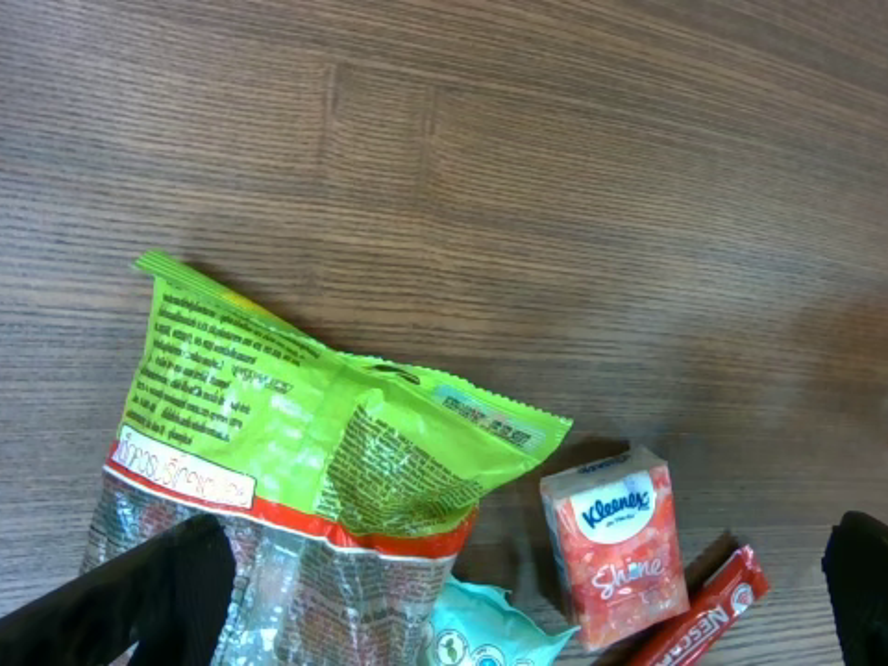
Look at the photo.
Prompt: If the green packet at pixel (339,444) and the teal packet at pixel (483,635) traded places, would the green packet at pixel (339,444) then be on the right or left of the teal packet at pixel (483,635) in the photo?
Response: Right.

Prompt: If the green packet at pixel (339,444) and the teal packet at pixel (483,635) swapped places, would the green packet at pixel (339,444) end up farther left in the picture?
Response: No.

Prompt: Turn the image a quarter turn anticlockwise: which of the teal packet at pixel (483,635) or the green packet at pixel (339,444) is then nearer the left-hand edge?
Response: The green packet.

